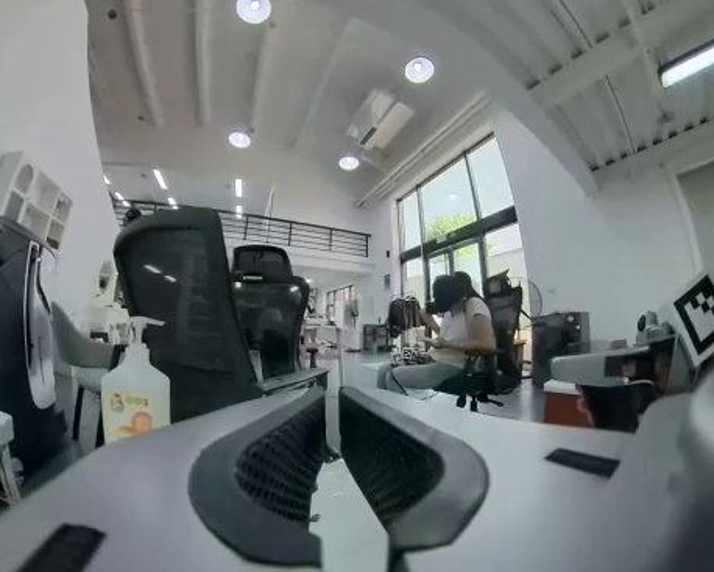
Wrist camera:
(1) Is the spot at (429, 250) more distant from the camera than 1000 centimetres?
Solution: No
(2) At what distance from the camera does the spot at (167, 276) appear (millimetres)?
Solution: 378 millimetres
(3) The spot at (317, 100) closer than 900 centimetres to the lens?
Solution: Yes
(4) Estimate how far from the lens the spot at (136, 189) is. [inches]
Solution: 166.2 inches
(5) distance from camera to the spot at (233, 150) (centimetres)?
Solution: 495.9 centimetres
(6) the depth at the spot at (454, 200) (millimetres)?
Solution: 4697 millimetres
